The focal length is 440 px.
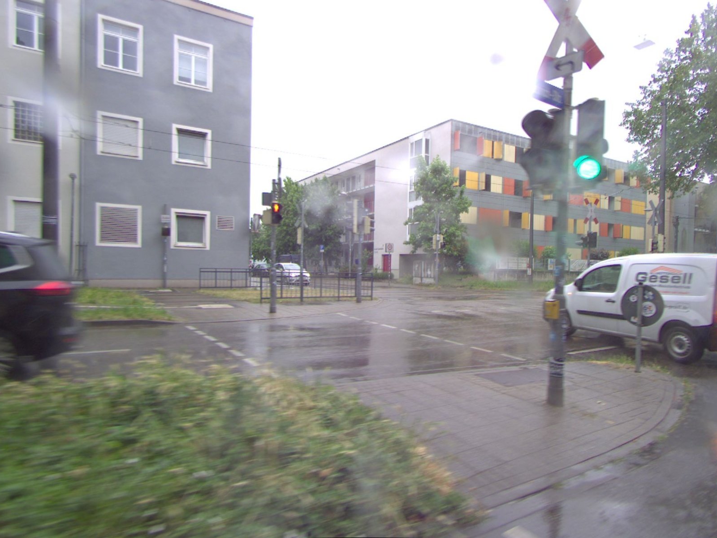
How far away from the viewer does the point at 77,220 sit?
19068 mm

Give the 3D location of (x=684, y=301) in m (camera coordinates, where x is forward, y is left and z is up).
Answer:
(7.23, -5.41, -0.52)

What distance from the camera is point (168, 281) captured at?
2086cm

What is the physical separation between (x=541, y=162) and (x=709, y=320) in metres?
4.60

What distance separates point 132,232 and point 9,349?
17.0 m

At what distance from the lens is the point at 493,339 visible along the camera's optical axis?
8569 millimetres

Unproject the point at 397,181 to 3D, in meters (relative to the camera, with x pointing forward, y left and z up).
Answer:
(41.30, -3.71, 7.86)

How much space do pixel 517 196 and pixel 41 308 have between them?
3930 centimetres

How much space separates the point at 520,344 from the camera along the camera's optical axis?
26.8 ft

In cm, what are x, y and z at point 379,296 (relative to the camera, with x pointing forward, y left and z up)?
(1639, -80, -99)

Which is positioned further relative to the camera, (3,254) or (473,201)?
(473,201)

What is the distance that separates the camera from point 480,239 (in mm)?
31489

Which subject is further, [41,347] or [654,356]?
[654,356]

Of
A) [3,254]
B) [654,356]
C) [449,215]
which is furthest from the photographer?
[449,215]

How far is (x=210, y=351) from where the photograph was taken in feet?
71.7

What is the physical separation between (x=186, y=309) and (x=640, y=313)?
993 centimetres

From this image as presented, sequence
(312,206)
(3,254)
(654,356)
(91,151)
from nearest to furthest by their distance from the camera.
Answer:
(3,254)
(654,356)
(91,151)
(312,206)

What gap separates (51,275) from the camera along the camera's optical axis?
16.3 ft

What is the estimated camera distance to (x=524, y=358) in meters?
6.94

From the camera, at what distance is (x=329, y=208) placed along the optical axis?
148ft

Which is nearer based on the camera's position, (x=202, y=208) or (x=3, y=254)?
(x=3, y=254)

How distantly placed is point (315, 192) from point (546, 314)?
40.5 meters

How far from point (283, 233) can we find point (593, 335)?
44744mm
